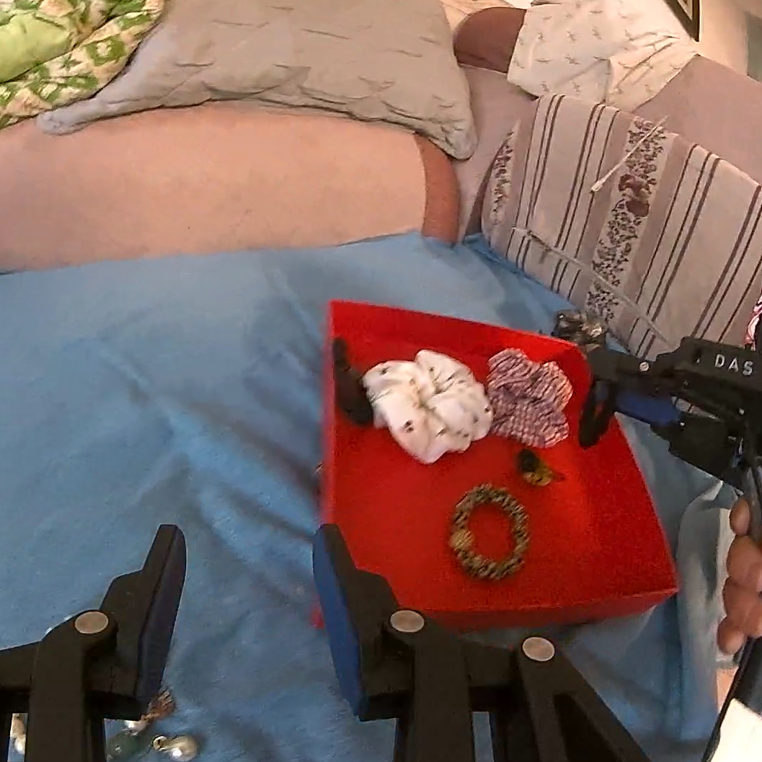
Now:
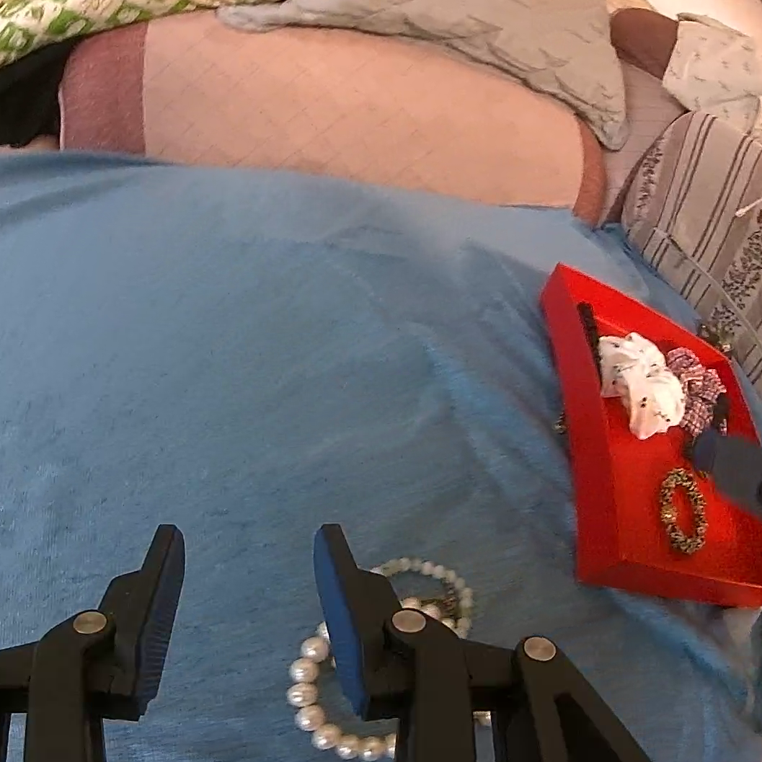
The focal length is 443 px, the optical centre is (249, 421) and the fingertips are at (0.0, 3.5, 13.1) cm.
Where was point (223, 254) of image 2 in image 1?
[16, 362]
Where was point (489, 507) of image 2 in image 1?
[211, 560]
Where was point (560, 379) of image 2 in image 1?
[325, 420]
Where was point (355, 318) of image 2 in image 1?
[110, 402]
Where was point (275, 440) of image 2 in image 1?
[19, 519]
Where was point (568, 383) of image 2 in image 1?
[325, 423]
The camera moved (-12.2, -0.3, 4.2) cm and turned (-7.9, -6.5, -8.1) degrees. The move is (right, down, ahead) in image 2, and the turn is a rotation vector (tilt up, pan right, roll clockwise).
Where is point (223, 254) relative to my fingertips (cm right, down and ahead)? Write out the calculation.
Same point in image 1: (16, 362)
Lens distortion: too large to triangulate
Estimated depth ≈ 28.7 cm
Right of the camera ≈ -1.8 cm
Down from the camera ≈ -11.4 cm
Offset = (right, down, depth) − fingertips = (-1.8, -11.4, 28.7) − (0.0, 3.5, 13.1) = (-1.8, -14.9, 15.6) cm
Would closing now pinch that exact spot? no
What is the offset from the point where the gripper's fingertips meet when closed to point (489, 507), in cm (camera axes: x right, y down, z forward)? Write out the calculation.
Same point in image 1: (211, 560)
Lens distortion: too large to triangulate
Estimated depth ≈ 19.1 cm
Right of the camera ≈ 11.8 cm
Down from the camera ≈ 4.2 cm
Offset = (right, down, depth) − fingertips = (11.8, 4.2, 19.1) − (0.0, 3.5, 13.1) = (11.8, 0.7, 6.0) cm
Would closing now pinch that exact spot? no
